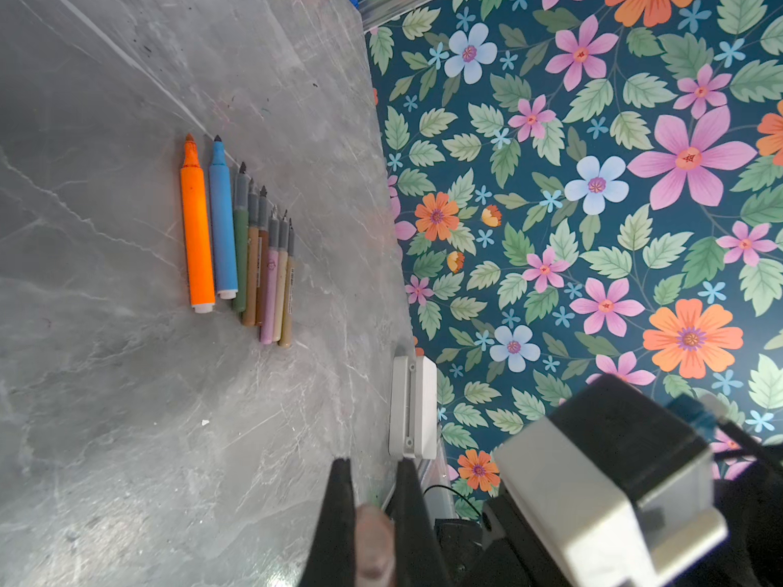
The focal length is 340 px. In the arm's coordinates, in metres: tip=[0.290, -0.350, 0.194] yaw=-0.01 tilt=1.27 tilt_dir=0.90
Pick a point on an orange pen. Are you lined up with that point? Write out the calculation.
Orange pen: pixel (192, 175)
Going straight down, the gripper lands at: (43, 465)
Gap right in the image ~ 0.027 m
Gap up in the image ~ 0.175 m
Image right, in the arm's axes = (cos(yaw), sin(yaw)) = (cos(-0.01), sin(-0.01)) = (1.000, -0.010)
Image up, in the arm's axes = (-sin(yaw), cos(yaw)) = (0.010, 1.000)
Move = gap right * image right + gap up * image up = 0.027 * (1.000, -0.010) + 0.175 * (0.010, 1.000) = (0.029, 0.175) m
Goal = tip + move = (0.290, -0.350) + (0.029, 0.175) = (0.319, -0.175) m
Length of the move = sqrt(0.029**2 + 0.175**2) = 0.177 m
Lined up (within 0.02 m)? 0.177 >= 0.02, so no
